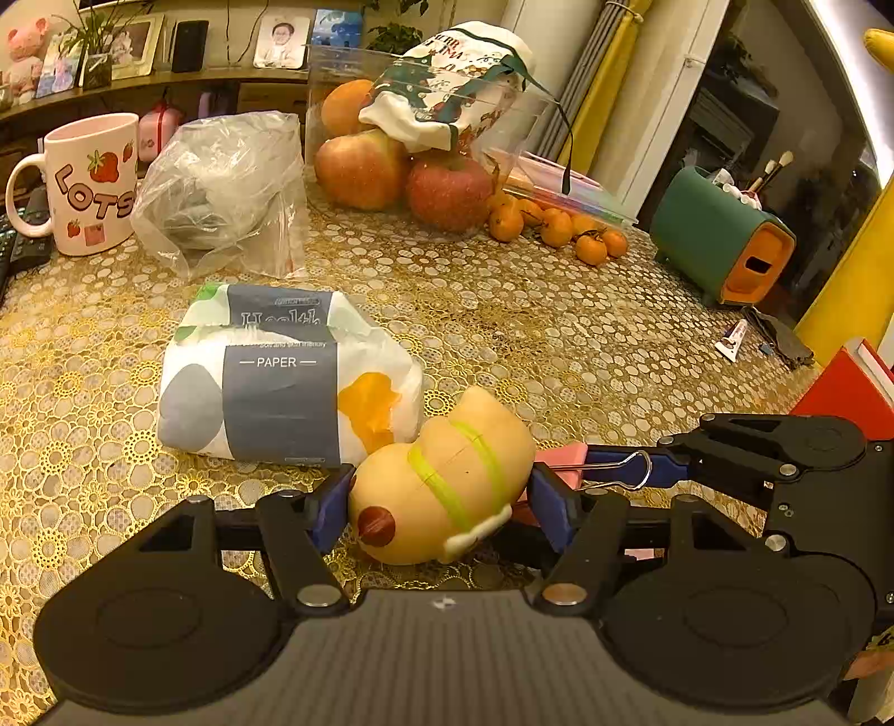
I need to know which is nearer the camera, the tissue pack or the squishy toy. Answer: squishy toy
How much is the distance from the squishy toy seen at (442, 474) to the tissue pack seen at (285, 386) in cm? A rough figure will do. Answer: 7
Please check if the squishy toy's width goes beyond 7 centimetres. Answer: no
